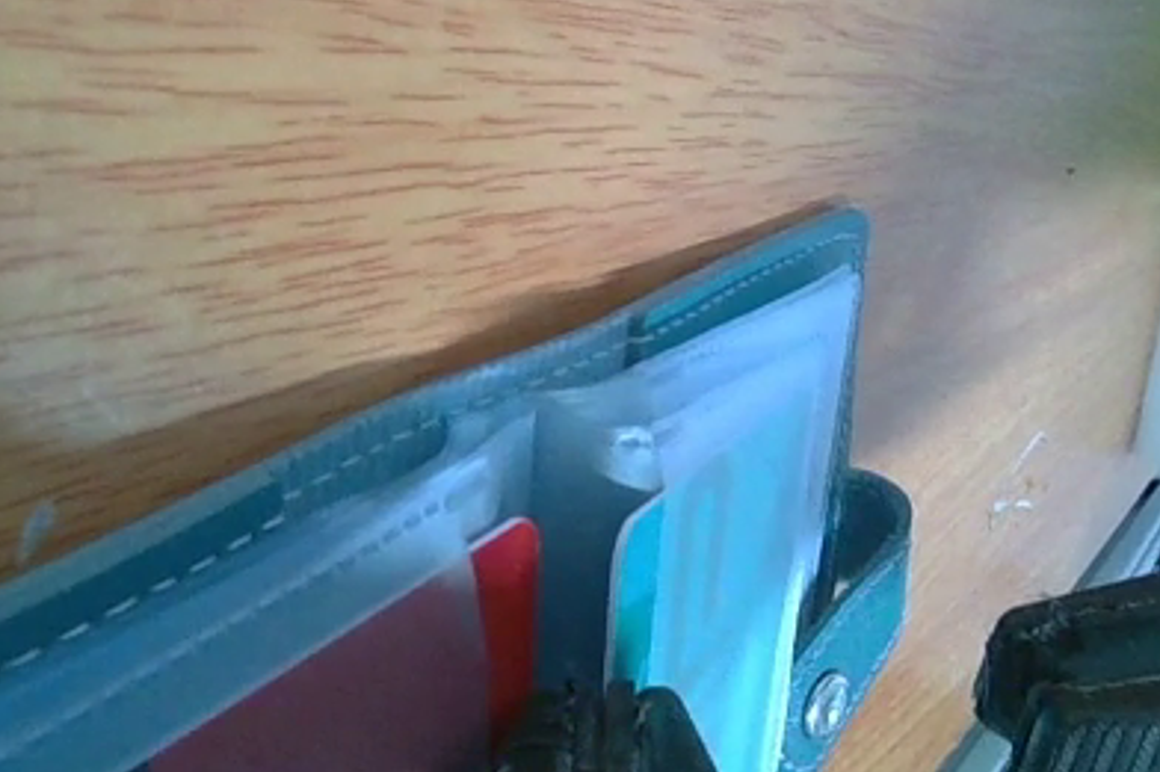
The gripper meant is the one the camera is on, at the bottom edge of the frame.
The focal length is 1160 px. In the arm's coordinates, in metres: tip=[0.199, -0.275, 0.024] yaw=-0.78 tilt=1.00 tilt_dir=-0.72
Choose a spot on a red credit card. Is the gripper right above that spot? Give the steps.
Red credit card: at (504, 584)
Where the gripper would land: (441, 677)
Gap right in the picture ≈ -0.004 m
Gap up in the picture ≈ 0.017 m
Picture right, in the arm's axes = (cos(yaw), sin(yaw)) = (cos(-0.78), sin(-0.78)) = (0.711, -0.703)
Picture up, in the arm's axes = (-sin(yaw), cos(yaw)) = (0.703, 0.711)
Move = gap right · picture right + gap up · picture up = -0.004 · (0.711, -0.703) + 0.017 · (0.703, 0.711) = (0.009, 0.015) m
Target = tip + move = (0.199, -0.275) + (0.009, 0.015) = (0.208, -0.260) m
Distance to move = √(0.009² + 0.015²) = 0.017 m
Lined up (within 0.02 m)? 0.017 < 0.02, so yes
